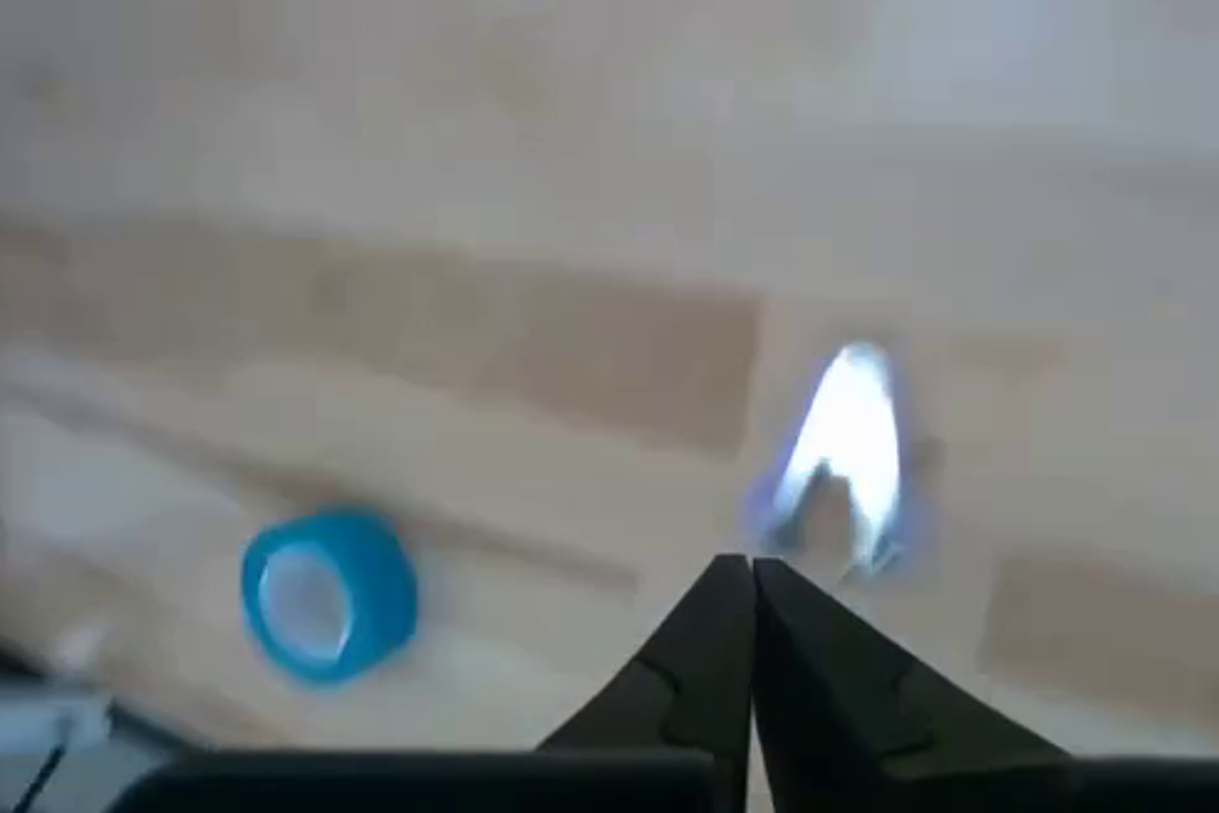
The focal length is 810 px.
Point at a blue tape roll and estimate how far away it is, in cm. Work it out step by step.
Location: (330, 573)
Opposite edges: (248, 624), (413, 569)
Span in pixels = √((413 - 248)² + (624 - 569)²) = 174 px
Real span ≈ 6.4 cm
Distance = focal length × real span / span in pixels = 810 × 6.4 / 174 = 29.8 cm
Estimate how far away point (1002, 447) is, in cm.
20.4
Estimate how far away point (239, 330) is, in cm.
30.0
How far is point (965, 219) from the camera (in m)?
0.197
